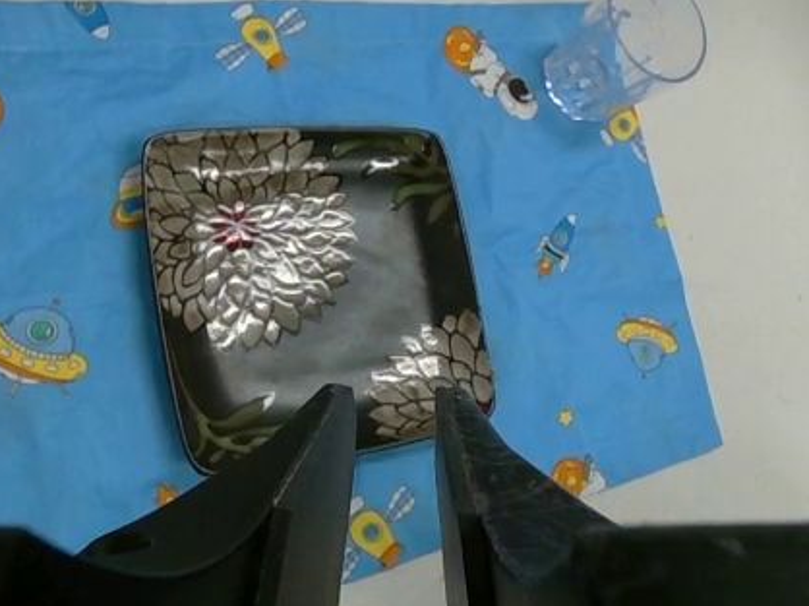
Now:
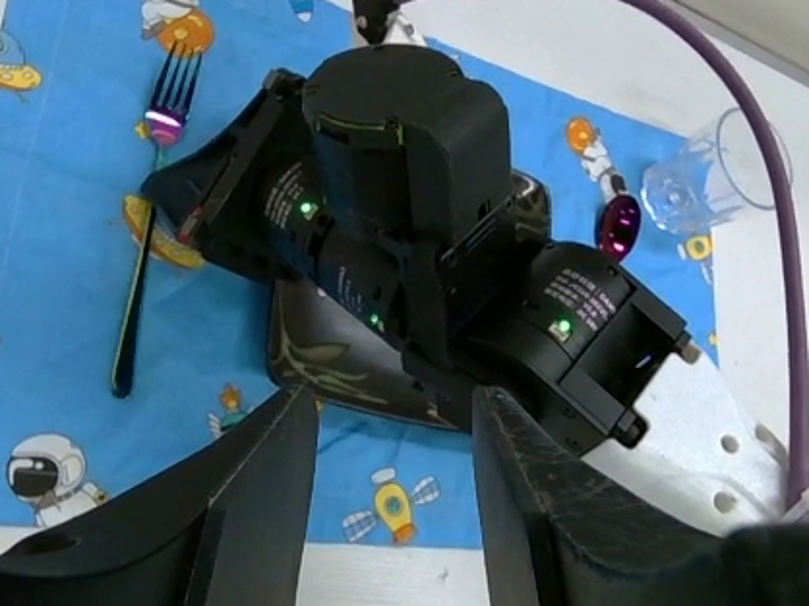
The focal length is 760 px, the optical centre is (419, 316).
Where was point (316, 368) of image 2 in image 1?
[244, 435]
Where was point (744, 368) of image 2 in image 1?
[699, 240]
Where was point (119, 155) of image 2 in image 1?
out of view
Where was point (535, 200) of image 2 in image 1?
[428, 153]
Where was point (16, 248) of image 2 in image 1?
out of view
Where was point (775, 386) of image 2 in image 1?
[737, 245]
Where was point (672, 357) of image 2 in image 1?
moved
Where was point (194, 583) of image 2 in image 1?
on the gripper
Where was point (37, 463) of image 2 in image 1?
out of view
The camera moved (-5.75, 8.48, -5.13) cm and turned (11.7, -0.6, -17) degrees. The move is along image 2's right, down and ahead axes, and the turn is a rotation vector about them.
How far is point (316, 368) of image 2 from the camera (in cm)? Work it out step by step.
Match in image 1: (244, 435)
Lens distortion: small
Without the rotation = (244, 435) rotated by (-11.7, 0.6, 17) degrees = (192, 539)
Parallax in y = 539 − 368 = 171 px
Pixels from centre = 539 − 316 = 223 px
Depth = (focal length × move down − pixels from centre × move ahead) / parallax = (760 × 8.48 − 223 × (-5.13)) / 171 = (6444.8 − (-1143.99)) / 171 = 7588.79 / 171 = 44.4 cm
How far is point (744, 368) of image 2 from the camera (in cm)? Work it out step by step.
Match in image 1: (699, 240)
Lens distortion: small
Without the rotation = (699, 240) rotated by (-11.7, 0.6, 17) degrees = (698, 481)
Parallax in y = 481 − 368 = 113 px
Pixels from centre = 481 − 316 = 165 px
Depth = (focal length × move down − pixels from centre × move ahead) / parallax = (760 × 8.48 − 165 × (-5.13)) / 113 = (6444.8 − (-846.45)) / 113 = 7291.25 / 113 = 64.5 cm
